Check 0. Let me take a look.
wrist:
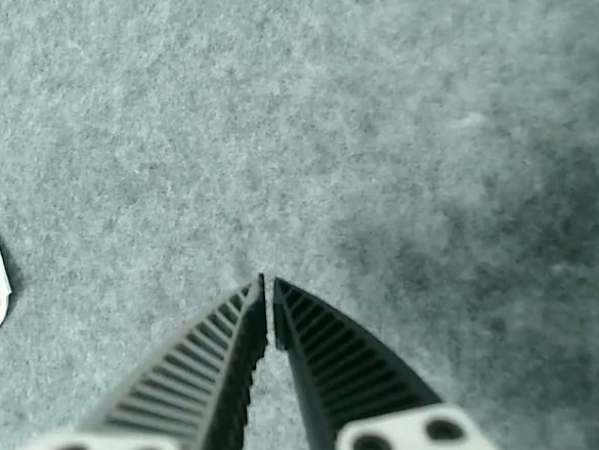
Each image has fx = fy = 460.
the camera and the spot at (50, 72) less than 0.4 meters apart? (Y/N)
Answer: Y
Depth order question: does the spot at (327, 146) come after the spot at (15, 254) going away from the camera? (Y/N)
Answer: N
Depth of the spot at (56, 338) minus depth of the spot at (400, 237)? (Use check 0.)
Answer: Roughly 0.072 meters.
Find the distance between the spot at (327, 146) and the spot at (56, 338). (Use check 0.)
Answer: Best guess: 0.148 meters.
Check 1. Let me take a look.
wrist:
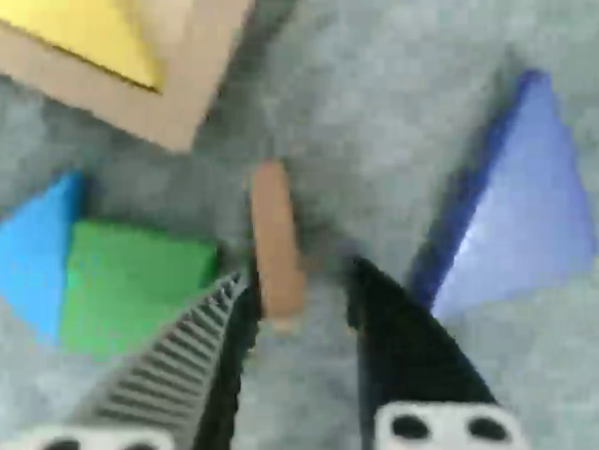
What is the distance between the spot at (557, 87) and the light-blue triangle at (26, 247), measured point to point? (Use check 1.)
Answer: Roughly 0.109 meters in a straight line.
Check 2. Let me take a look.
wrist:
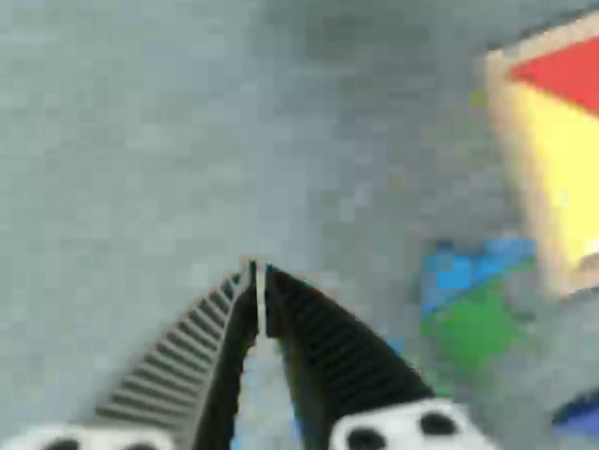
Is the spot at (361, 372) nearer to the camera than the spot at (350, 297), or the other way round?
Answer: The spot at (361, 372) is in front.
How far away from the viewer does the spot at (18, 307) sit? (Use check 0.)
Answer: Roughly 0.219 meters from the viewpoint.
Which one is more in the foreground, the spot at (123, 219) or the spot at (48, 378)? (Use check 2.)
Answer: I'd say the spot at (123, 219).
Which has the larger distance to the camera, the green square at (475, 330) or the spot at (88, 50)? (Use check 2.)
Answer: The green square at (475, 330).
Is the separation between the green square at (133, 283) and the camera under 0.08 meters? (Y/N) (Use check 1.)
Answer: N
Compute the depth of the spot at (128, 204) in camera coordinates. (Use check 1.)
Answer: Approximately 0.097 meters.
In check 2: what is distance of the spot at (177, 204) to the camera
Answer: Close to 0.205 meters.
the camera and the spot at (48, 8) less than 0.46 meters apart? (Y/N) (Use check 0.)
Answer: Y
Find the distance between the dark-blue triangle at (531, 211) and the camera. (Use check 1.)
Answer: Roughly 0.092 meters from the viewpoint.
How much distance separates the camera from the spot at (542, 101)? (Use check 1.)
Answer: 0.082 meters.
